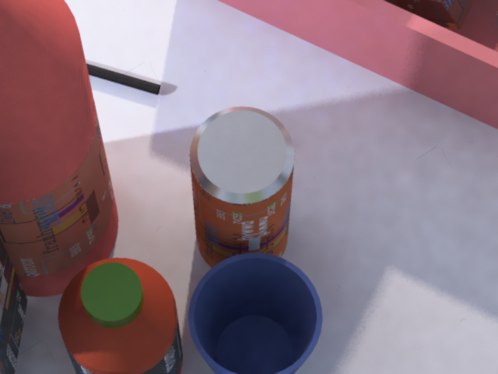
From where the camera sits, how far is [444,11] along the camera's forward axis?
92.7 centimetres

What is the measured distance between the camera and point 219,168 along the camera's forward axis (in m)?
0.803

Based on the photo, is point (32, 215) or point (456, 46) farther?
point (456, 46)

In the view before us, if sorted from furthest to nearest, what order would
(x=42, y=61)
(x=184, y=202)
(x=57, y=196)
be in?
(x=184, y=202) > (x=57, y=196) > (x=42, y=61)

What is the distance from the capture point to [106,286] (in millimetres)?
785

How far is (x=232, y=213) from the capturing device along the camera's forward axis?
0.815m

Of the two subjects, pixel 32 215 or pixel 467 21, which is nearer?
pixel 32 215

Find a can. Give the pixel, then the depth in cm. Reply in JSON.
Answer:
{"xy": [241, 184], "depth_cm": 80.0}

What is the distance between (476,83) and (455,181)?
0.063 metres

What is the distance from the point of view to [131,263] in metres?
0.823

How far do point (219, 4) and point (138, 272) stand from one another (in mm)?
233

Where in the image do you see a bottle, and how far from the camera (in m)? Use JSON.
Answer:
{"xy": [120, 320], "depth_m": 0.781}

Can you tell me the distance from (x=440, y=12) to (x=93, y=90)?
21.2 centimetres

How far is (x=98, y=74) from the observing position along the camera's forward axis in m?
0.961

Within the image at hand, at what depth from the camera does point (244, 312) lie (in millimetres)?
906

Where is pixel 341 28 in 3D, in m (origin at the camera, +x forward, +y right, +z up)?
(0.937, 0.054, 0.093)

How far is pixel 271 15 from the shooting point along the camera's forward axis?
0.967 m

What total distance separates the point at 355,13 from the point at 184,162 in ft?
0.440

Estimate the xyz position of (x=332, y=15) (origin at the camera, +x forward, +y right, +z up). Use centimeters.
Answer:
(92.9, 4.8, 9.9)
